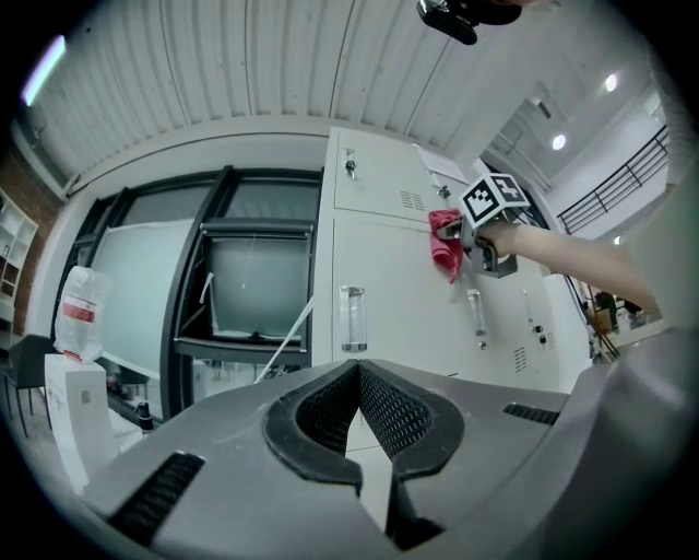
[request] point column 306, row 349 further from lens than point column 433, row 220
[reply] Yes.
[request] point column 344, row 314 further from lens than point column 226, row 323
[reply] No.
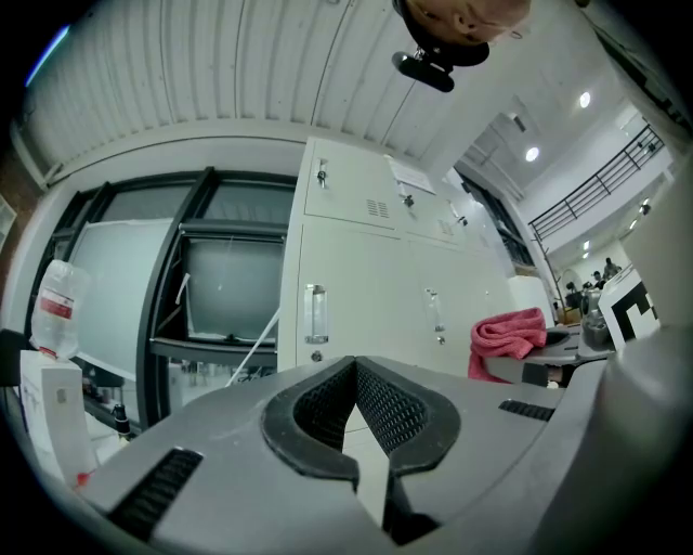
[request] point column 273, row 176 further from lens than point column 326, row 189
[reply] Yes.
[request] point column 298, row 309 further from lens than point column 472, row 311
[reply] No.
